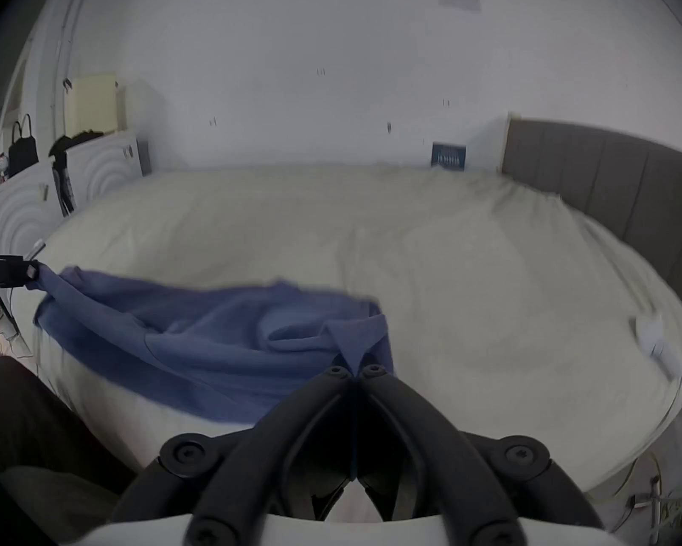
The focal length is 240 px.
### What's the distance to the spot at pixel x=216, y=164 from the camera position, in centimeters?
121.9 centimeters

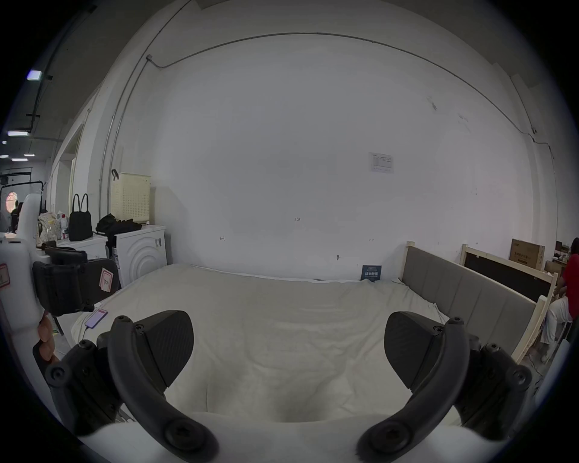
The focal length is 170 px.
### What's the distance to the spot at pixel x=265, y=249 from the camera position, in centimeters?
139.0 centimeters

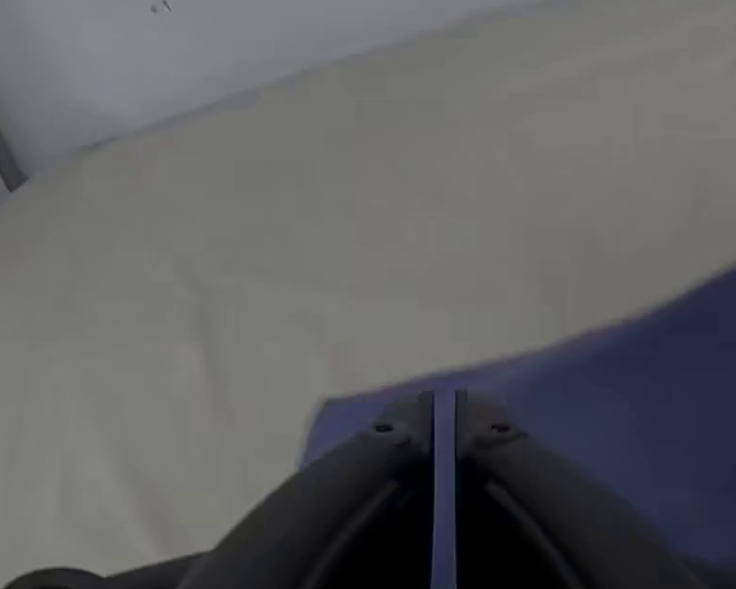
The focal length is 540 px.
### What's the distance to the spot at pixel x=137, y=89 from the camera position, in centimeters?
122.0 centimeters

